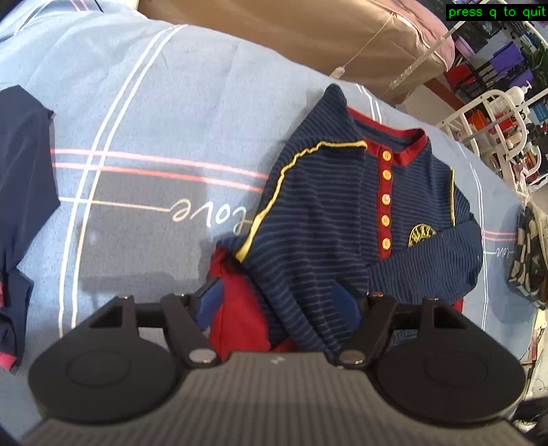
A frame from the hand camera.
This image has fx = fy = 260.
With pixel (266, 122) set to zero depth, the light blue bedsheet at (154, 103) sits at -0.043m.
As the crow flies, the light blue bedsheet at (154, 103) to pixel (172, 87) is 0.027m.
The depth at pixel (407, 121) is 0.359m.
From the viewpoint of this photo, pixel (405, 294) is 0.261m away.
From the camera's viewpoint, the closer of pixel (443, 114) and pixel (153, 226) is pixel (153, 226).
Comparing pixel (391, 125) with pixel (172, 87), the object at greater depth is pixel (391, 125).
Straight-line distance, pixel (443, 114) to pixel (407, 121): 1.981m.
